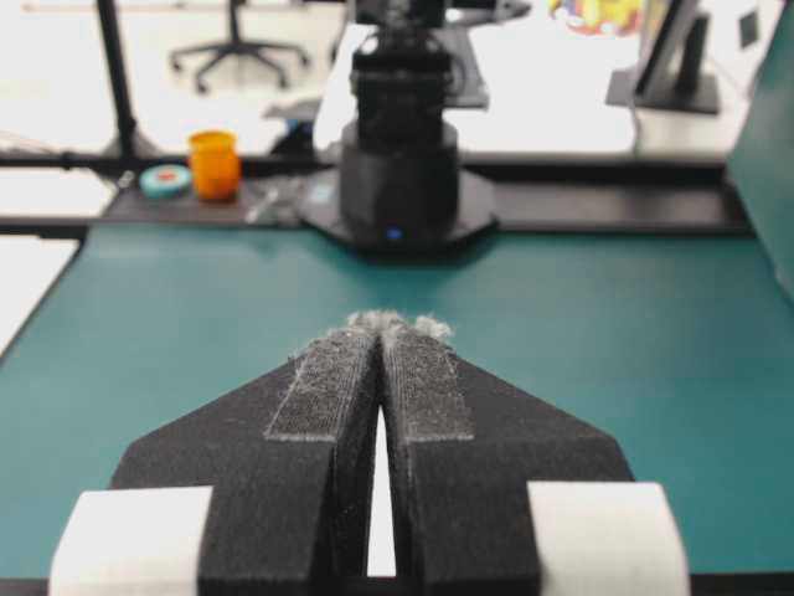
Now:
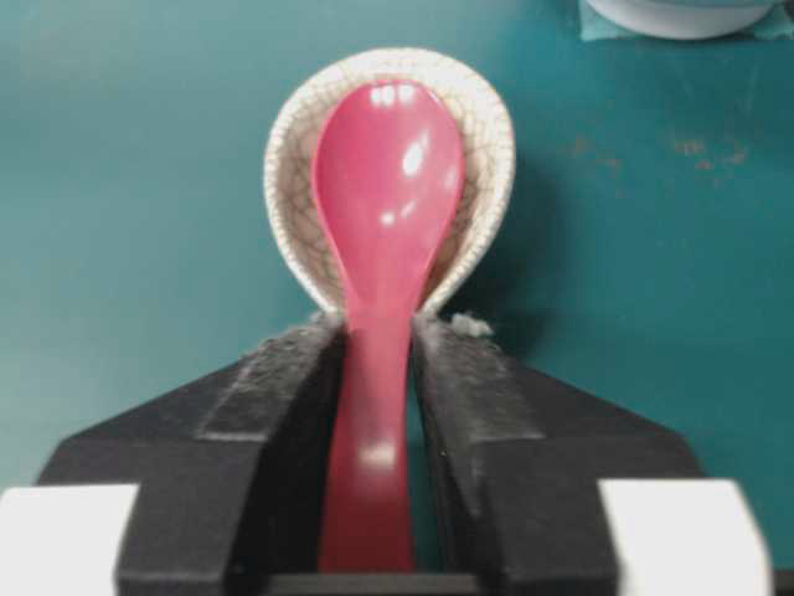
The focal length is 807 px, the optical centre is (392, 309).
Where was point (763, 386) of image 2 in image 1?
out of view
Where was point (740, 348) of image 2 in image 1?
out of view
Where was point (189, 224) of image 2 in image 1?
out of view
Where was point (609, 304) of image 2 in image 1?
out of view
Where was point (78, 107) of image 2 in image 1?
out of view
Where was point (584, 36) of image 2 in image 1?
out of view
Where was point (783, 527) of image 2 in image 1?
out of view
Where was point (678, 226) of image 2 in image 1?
out of view
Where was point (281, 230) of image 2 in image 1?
out of view
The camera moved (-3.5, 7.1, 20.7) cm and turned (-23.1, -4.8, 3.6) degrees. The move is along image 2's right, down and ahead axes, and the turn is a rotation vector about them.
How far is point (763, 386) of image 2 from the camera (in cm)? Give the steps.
Same point in image 1: out of view, so can't triangulate
Depth by eye ≈ 18.6 cm
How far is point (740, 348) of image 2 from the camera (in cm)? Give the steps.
Same point in image 1: out of view, so can't triangulate
Depth by eye ≈ 19.2 cm
